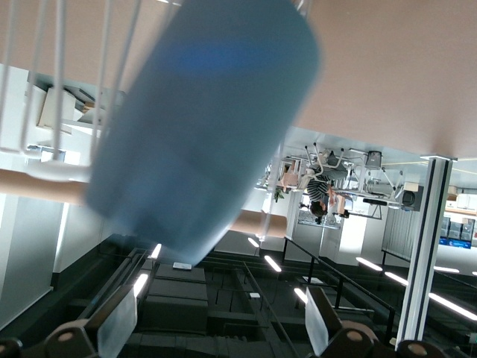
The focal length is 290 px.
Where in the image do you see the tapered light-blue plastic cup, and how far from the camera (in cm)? 205,123, 10 cm
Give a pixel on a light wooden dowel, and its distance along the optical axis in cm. 38,185, 16 cm
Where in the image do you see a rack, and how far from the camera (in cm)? 59,83, 36 cm
